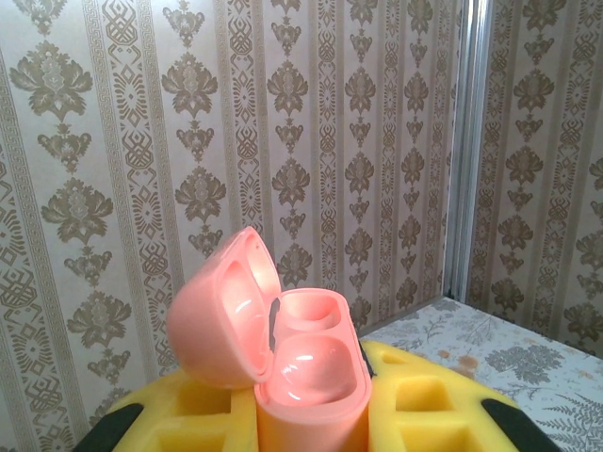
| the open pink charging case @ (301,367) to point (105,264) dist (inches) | 16.9 |
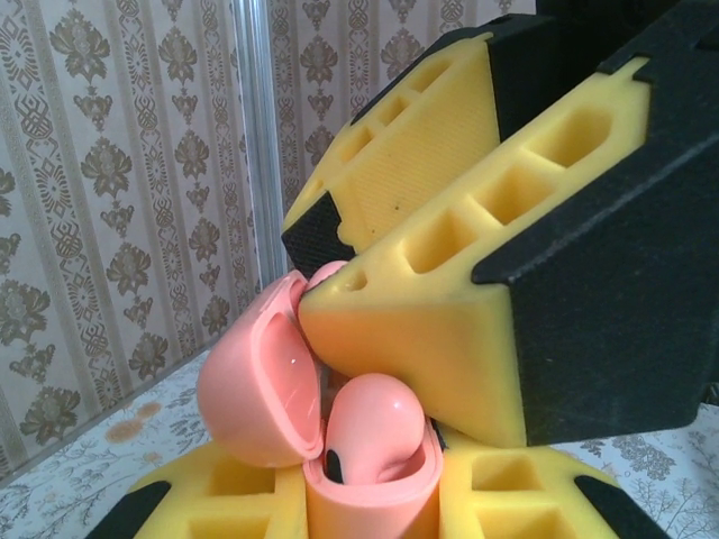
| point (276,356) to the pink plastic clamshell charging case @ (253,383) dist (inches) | 0.4 |
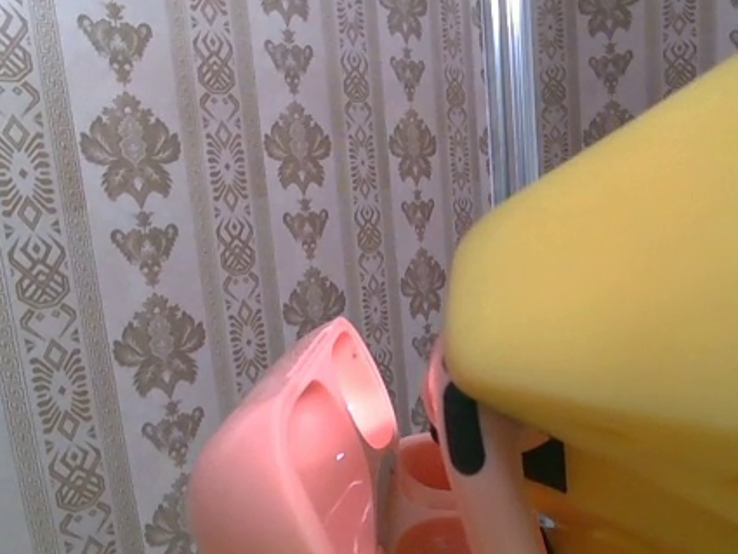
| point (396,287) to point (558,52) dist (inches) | 12.2 |
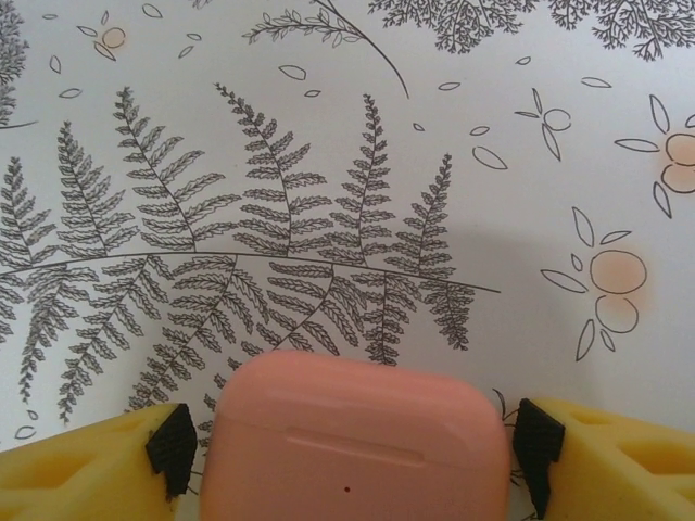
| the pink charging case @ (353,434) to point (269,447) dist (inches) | 0.6 |
